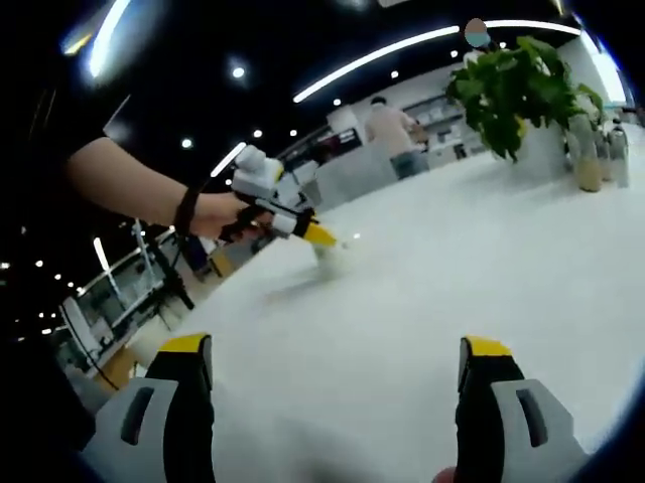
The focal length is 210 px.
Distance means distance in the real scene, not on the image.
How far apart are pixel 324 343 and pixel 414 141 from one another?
251.5 cm

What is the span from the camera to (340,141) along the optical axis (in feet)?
9.434

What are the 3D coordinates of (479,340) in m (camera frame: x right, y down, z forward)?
(0.074, 0.049, 0.082)

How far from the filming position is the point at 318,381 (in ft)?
0.536

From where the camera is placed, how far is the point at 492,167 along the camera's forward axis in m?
0.495

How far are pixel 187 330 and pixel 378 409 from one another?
0.562m

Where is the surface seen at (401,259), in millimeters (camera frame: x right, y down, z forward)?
(100, 21, 305)

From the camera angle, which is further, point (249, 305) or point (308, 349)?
point (249, 305)

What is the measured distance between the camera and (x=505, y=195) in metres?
0.299

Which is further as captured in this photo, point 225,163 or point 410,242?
point 225,163

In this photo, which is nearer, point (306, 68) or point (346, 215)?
point (346, 215)

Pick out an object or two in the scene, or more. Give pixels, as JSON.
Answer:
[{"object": "plant", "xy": [519, 91]}]

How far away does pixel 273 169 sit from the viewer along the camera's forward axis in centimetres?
30.7

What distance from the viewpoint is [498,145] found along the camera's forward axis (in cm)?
30.4

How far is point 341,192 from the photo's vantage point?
118.5cm

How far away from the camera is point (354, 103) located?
4444 mm

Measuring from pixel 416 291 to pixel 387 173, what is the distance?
3.083 ft

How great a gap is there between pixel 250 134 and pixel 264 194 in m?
4.877
